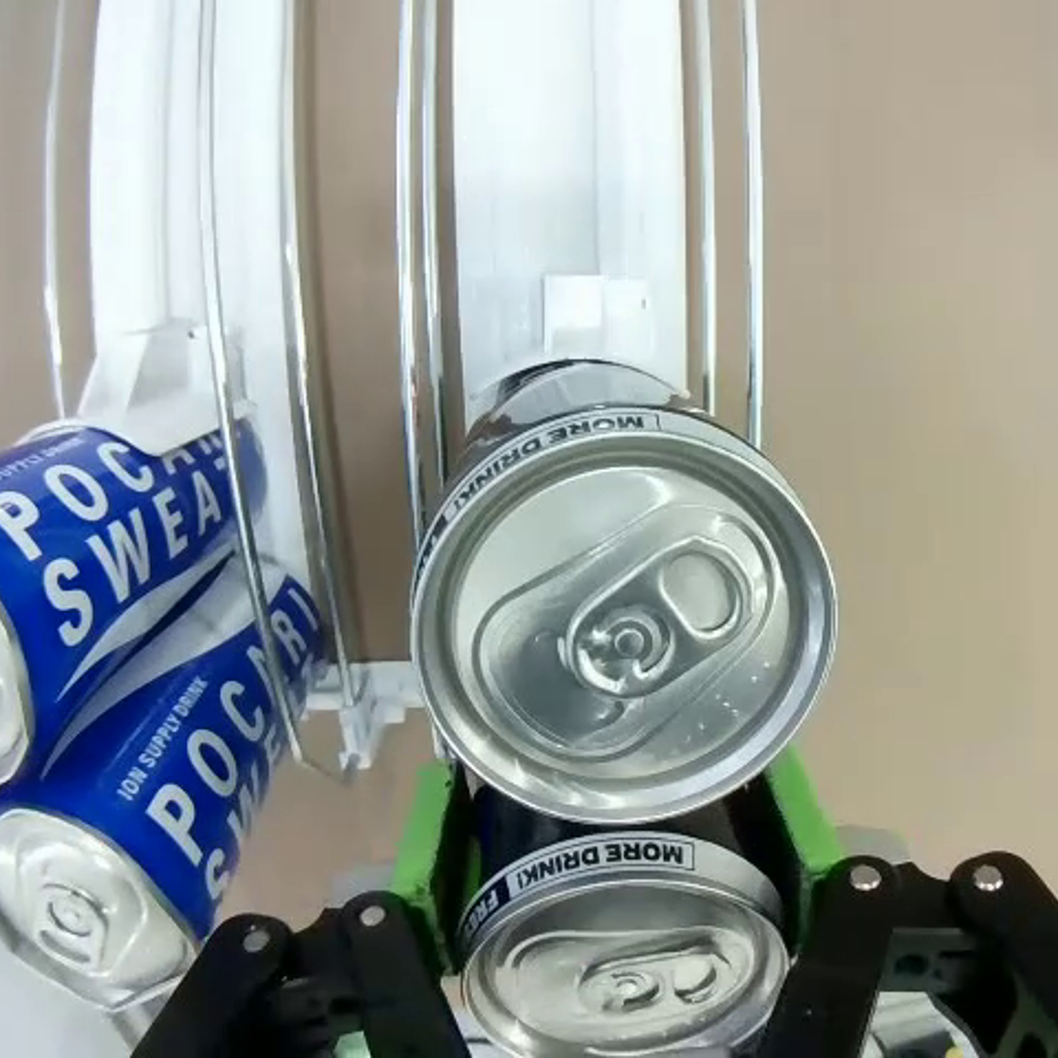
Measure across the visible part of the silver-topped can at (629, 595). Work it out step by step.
True size ~ 5.6 cm
Edge pixels: (531, 806), (710, 422)
Size in pixels = sqrt((710 - 531)**2 + (806 - 422)**2) = 424 px
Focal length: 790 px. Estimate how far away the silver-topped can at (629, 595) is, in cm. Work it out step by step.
Depth = focal length * true size / size in pixels = 790 * 5.6 / 424 = 10.4 cm
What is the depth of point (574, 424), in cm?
9.7
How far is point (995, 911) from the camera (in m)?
0.091
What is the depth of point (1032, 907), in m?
0.090
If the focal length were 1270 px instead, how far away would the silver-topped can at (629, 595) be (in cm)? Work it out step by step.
Depth = focal length * true size / size in pixels = 1270 * 5.6 / 424 = 16.8 cm
